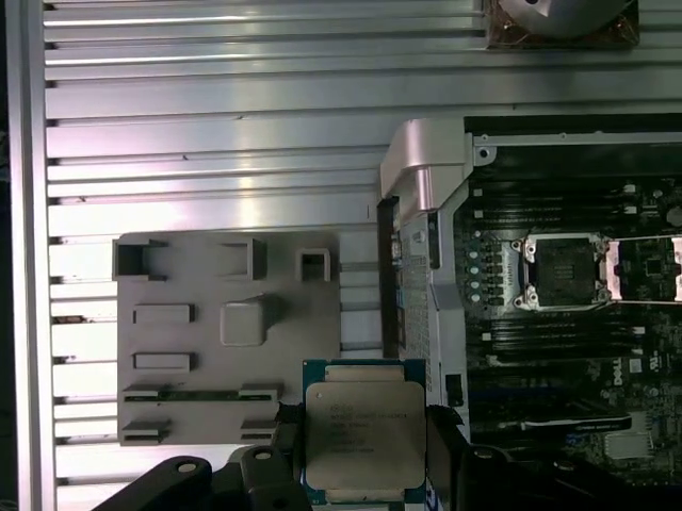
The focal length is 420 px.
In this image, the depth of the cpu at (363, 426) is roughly 15.0 cm.
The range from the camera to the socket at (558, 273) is 40.9 cm.
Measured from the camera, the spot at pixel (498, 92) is 43.6 cm away.
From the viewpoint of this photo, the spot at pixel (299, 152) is 42.8 cm away.
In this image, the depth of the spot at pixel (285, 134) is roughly 42.8 cm.
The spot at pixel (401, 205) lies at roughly 37.3 cm from the camera.
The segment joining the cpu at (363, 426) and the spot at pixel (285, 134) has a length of 34.1 cm.
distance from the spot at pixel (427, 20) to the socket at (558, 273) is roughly 29.1 cm
